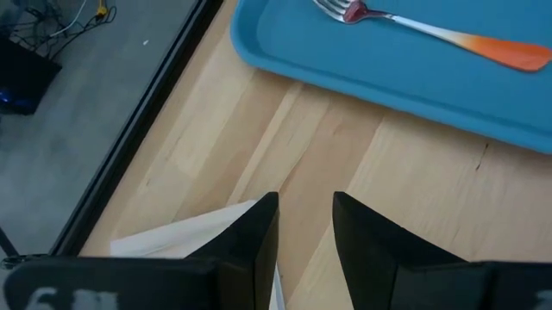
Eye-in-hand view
If I want the fingers aimed exactly at the white napkin at (171, 241), how do I shift them without going forward in metres? Format: JSON Count left and up as positive.

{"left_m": 0.114, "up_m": -0.112}

If I want the fingers aimed exactly at the fork at (523, 56), how do I shift them without going forward in metres? Format: JSON Use signs: + is left and up.

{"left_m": -0.166, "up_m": 0.056}

If I want the fingers aimed exactly at the tray at (374, 60), how do I shift them without going forward in metres? Format: JSON Positive means left and up.

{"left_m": -0.075, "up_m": 0.052}

Along the tool's pointing axis, how far past the tip is the fork at (523, 56) in metres? Format: JSON

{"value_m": 0.116}

How far is the tray at (374, 60) in front of your fingers, counting only the gripper's forward direction in metres? Format: JSON

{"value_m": 0.165}

From the tips of the fingers, how far forward along the approach axis is the white napkin at (171, 241) in metres? Format: JSON

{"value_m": 0.127}

